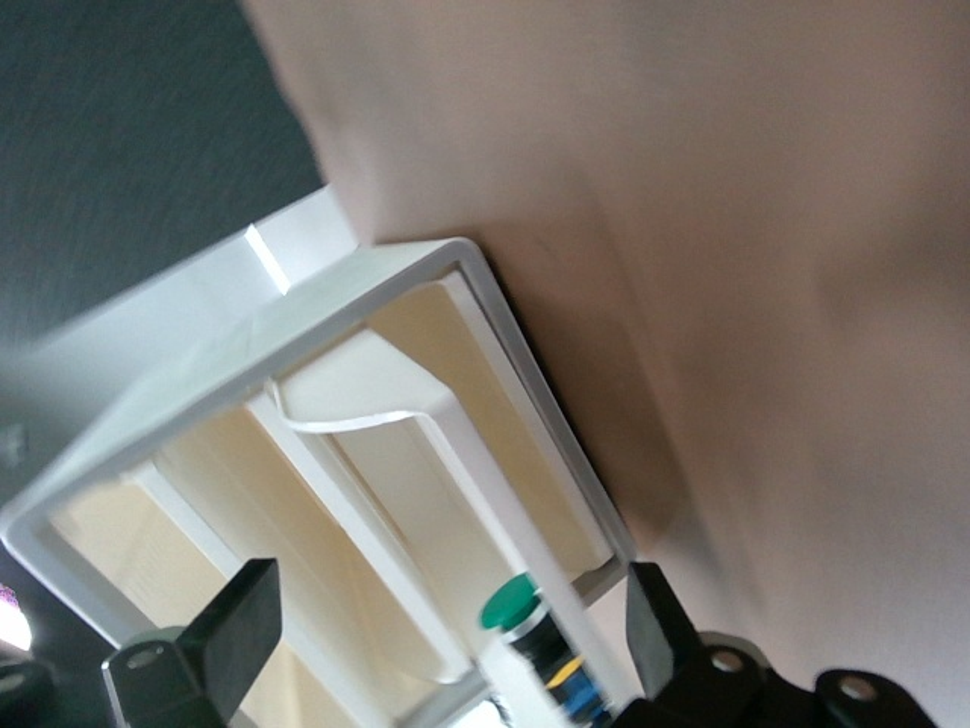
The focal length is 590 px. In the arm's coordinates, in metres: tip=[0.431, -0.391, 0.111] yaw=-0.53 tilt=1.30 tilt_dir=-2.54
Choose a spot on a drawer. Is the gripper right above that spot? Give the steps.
Drawer: pixel (487, 502)
Spot straight below the gripper: (758, 367)
Offset right in the image ≈ -0.027 m
Offset up in the image ≈ -0.070 m
Image right, in the arm's axes = (cos(yaw), sin(yaw)) = (cos(-0.53), sin(-0.53)) = (0.863, -0.506)
Image up, in the arm's axes = (-sin(yaw), cos(yaw)) = (0.506, 0.863)
Move = offset right * image right + offset up * image up = -0.027 * (0.863, -0.506) + (-0.070) * (0.506, 0.863) = (-0.059, -0.047) m
New position = tip + move = (0.431, -0.391) + (-0.059, -0.047) = (0.372, -0.438) m
Length of the move = sqrt((-0.059)^2 + (-0.047)^2) = 0.075 m
Lined up (within 0.02 m)? 0.075 >= 0.02, so no
